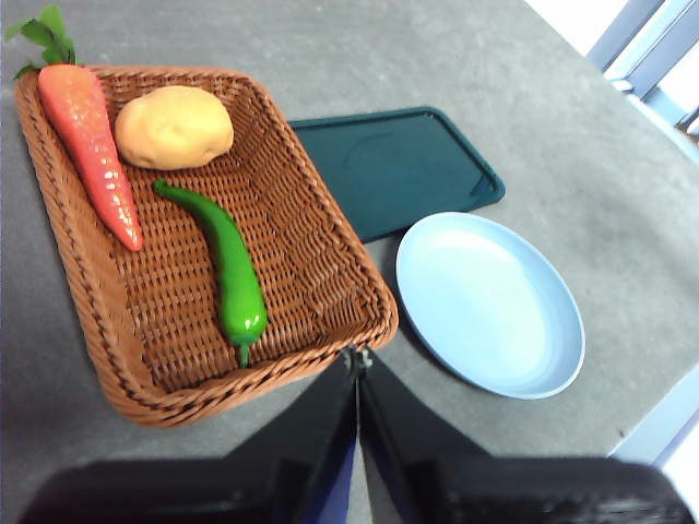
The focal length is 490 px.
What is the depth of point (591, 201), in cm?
67.6
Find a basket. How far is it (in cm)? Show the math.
Pixel: (317, 273)
Opposite edges: (64, 266), (313, 165)
Span in pixels = √((313 - 64)² + (266 - 165)²) = 269 px
Physical span ≈ 20.1 cm
Depth = focal length × physical span / span in pixels = 490 × 20.1 / 269 = 36.6 cm
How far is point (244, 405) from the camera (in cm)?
34.1
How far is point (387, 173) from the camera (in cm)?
54.3
